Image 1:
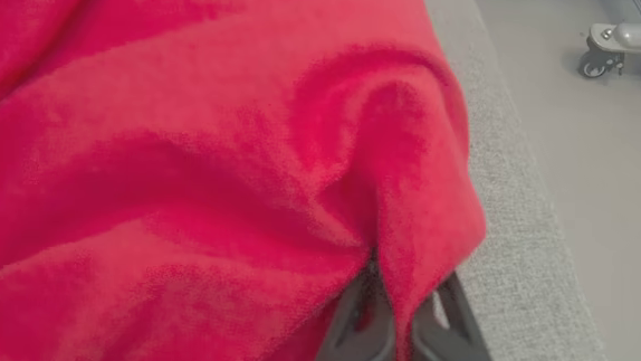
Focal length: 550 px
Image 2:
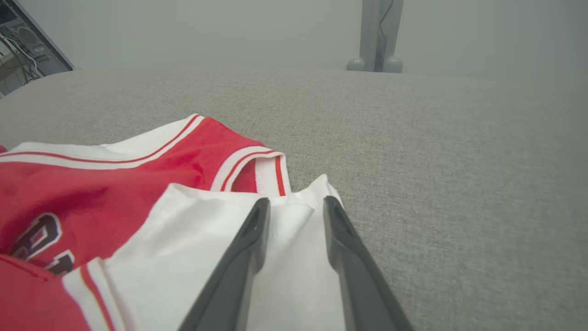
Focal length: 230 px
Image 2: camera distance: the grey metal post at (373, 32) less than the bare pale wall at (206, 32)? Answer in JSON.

{"value": true}

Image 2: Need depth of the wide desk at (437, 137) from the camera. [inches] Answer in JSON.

{"value_in": 6.4}

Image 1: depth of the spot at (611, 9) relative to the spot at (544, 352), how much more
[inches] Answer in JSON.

{"value_in": 28.0}

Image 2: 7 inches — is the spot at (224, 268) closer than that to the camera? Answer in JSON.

{"value": true}

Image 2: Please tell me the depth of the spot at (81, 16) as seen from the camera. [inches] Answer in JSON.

{"value_in": 23.5}

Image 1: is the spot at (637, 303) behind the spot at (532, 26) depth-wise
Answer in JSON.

{"value": false}

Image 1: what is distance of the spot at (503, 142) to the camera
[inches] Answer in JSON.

{"value_in": 7.3}

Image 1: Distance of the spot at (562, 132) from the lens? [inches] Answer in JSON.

{"value_in": 28.1}

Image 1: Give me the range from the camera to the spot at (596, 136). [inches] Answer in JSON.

{"value_in": 28.5}

